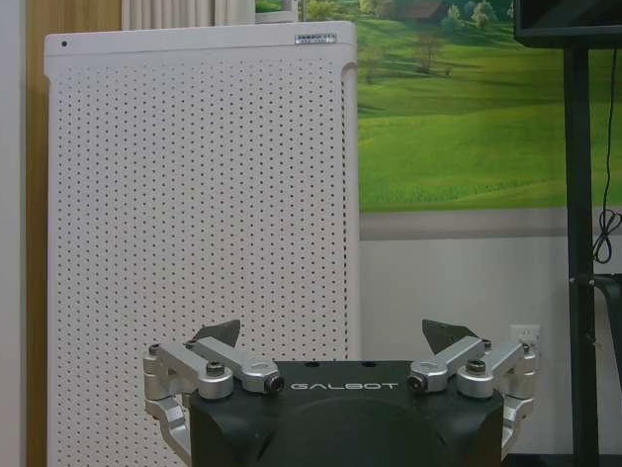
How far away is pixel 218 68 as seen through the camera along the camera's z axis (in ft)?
2.181

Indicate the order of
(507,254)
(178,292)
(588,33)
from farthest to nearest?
(507,254), (588,33), (178,292)

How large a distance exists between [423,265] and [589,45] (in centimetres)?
68.1

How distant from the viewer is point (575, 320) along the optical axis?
993mm

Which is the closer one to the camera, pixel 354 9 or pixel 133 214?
pixel 133 214

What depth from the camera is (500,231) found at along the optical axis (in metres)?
1.138

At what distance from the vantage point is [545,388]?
1115mm

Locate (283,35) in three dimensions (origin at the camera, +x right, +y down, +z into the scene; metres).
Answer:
(-0.047, -0.335, 0.660)

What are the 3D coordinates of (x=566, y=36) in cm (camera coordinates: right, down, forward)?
(58.5, -45.3, 89.1)

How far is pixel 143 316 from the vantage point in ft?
2.162

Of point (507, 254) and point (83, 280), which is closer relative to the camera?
point (83, 280)

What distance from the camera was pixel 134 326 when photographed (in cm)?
65.9

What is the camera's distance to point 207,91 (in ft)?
2.181

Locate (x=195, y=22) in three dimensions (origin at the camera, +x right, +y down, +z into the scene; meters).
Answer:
(-0.317, -0.579, 1.069)

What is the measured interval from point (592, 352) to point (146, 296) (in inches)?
41.51

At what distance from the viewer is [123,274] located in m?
0.664

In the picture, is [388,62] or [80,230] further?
[388,62]

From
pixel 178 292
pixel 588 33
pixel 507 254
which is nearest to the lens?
pixel 178 292

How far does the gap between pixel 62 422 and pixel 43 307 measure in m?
0.225

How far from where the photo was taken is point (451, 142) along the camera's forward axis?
115.5cm

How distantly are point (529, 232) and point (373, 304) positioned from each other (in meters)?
0.503

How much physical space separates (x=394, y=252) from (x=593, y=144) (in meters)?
0.657

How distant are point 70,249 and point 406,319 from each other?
88.1 centimetres
